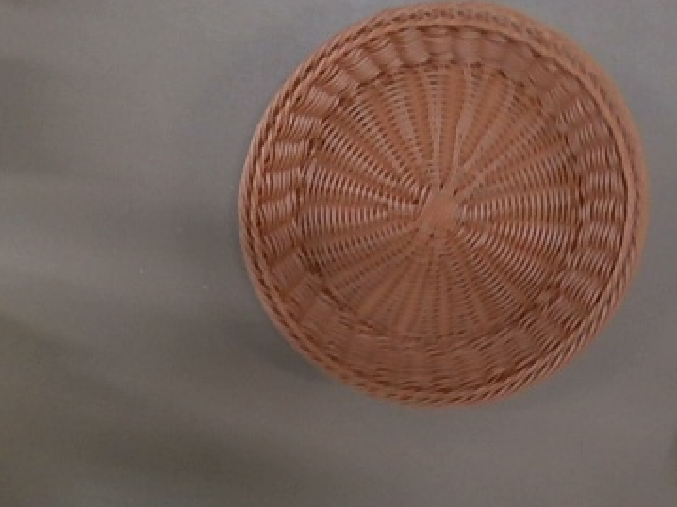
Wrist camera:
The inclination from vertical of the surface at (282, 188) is 36 degrees.
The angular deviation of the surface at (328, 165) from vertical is 87 degrees.
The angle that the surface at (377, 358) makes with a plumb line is 41 degrees.
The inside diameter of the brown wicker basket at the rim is 27.4cm.
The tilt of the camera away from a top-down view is 12 degrees.
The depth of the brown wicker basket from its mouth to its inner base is 4.4cm.
